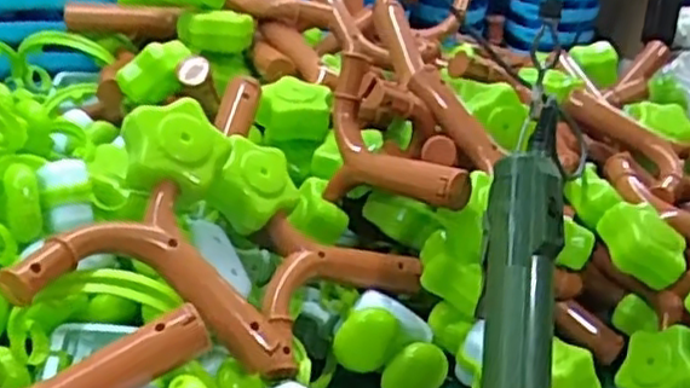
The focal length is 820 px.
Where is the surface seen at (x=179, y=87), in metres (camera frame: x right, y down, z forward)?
(-0.141, -0.091, 0.702)

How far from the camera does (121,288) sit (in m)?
0.479

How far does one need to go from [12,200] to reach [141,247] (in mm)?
97

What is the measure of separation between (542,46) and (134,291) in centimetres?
75.4

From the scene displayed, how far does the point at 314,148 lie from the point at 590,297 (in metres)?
0.272

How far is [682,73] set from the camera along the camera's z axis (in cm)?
105.1

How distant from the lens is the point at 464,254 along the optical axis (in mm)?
608

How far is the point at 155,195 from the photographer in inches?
20.83

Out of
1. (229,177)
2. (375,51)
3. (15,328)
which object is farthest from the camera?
(375,51)

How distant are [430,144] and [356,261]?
0.343ft

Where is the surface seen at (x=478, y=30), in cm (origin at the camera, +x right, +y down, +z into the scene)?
(17.6, -21.5, 106.9)

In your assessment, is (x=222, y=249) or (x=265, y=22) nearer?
(x=222, y=249)

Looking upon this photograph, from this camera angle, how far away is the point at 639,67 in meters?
0.903

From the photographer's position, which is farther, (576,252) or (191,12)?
(191,12)

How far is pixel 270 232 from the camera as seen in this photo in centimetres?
60.1

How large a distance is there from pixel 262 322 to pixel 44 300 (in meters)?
0.128

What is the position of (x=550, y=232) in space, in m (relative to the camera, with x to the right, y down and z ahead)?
(0.125, 0.024, 0.495)

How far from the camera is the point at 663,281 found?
2.028ft

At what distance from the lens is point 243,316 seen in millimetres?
509

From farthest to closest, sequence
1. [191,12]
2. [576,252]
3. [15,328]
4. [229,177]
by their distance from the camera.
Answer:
[191,12]
[576,252]
[229,177]
[15,328]

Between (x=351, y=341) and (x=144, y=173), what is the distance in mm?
190

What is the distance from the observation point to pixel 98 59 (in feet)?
2.511
